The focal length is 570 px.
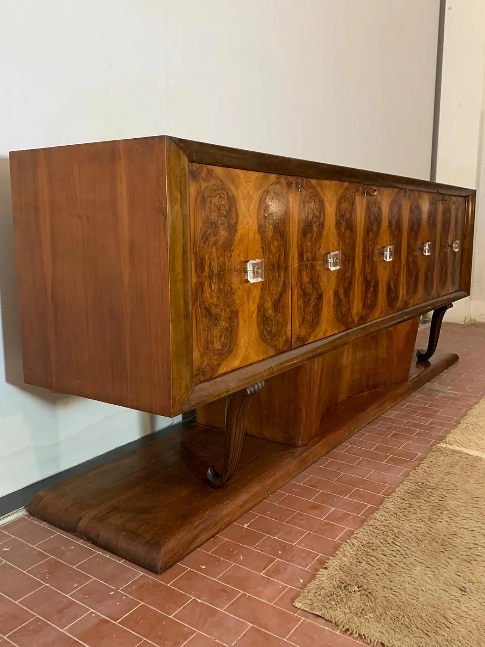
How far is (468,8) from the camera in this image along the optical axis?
4.15 meters

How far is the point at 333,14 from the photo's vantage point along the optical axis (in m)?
2.87

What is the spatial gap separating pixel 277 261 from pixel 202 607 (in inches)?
33.6

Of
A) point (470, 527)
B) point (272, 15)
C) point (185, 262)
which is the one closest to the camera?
point (185, 262)

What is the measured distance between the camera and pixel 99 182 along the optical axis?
4.17 ft

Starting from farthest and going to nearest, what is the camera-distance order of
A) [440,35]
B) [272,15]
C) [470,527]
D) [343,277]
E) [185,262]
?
1. [440,35]
2. [272,15]
3. [343,277]
4. [470,527]
5. [185,262]

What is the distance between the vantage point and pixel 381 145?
3494 millimetres

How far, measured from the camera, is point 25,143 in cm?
153

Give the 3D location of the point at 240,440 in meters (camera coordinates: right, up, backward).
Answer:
(-0.01, -0.33, -1.64)

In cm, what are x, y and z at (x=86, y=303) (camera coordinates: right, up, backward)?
(-37, 5, -135)

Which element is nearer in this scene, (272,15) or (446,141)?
(272,15)

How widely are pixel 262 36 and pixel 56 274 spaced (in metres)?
1.56

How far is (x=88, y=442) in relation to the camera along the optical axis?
5.87 ft

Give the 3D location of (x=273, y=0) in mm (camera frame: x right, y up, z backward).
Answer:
(131, 1372, -2436)

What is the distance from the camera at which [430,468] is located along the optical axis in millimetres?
1883

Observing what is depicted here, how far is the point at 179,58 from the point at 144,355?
122cm

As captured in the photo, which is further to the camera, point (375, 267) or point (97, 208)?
point (375, 267)

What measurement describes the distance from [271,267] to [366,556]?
757 mm

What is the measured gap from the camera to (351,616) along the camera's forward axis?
1170 millimetres

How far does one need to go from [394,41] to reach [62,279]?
3065 millimetres

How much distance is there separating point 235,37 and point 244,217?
3.90ft

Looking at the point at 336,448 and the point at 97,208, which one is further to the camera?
the point at 336,448

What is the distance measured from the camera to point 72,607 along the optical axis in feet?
3.99
